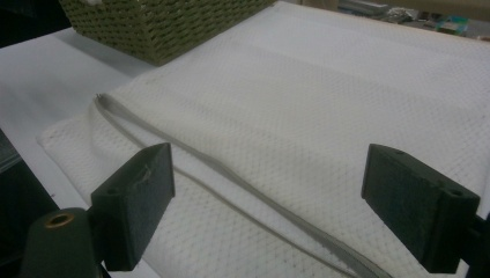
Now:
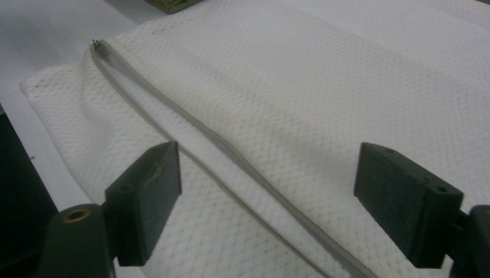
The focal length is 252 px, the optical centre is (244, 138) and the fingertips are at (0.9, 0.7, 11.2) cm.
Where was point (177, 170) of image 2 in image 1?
[169, 173]
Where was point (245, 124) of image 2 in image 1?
[231, 144]
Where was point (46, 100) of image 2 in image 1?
[60, 147]
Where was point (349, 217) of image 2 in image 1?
[338, 212]
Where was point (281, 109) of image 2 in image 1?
[259, 129]
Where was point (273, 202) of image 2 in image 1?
[261, 203]
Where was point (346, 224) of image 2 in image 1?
[336, 218]
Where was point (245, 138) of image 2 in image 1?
[232, 155]
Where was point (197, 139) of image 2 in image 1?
[192, 163]
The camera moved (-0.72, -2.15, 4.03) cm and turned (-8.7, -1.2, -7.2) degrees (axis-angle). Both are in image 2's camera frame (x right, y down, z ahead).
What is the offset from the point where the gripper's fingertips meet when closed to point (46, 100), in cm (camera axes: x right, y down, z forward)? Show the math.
In image 1: (60, 147)
Lens distortion: small
With the camera's turn undone = (60, 147) rotated by (8.7, 1.2, 7.2) degrees = (68, 86)
Shift in x = 68 − 46 = 22 px
Pixels from centre = 68 − 244 = -176 px
Depth = (focal length × move right − pixels from centre × move ahead) ÷ shift = (252 × (-0.72) − (-176) × 4.03) ÷ 22 = (-181.44 − (-709.28)) ÷ 22 = 527.84 ÷ 22 = 24.0 cm
Right of the camera ≈ -19.0 cm
Down from the camera ≈ -3.7 cm
Offset = (right, down, depth) − fingertips = (-19.0, -3.7, 24.0) − (0.9, 0.7, 11.2) = (-19.9, -4.4, 12.8) cm
Would the fingertips close on that exact spot? no
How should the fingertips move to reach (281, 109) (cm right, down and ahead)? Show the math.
In image 1: (259, 129)
Lens distortion: small
With the camera's turn undone = (259, 129) rotated by (8.7, 1.2, 7.2) degrees = (268, 93)
Shift in y = 93 − 109 = -16 px
Pixels from centre = 93 − 138 = -45 px
Depth = (focal length × move down − pixels from centre × move ahead) ÷ shift = (252 × (-2.15) − (-45) × 4.03) ÷ (-16) = (-541.8 − (-181.35)) ÷ (-16) = -360.45 ÷ (-16) = 22.5 cm
Right of the camera = (x − centre x) × depth ÷ focal length = (281 − 244) × 22.5 ÷ 252 = 3.3 cm
Down from the camera = (y − centre y) × depth ÷ focal length = (109 − 138) × 22.5 ÷ 252 = -2.6 cm
Offset = (right, down, depth) − fingertips = (3.3, -2.6, 22.5) − (0.9, 0.7, 11.2) = (2.4, -3.3, 11.3) cm
Would the fingertips close on that exact spot? no
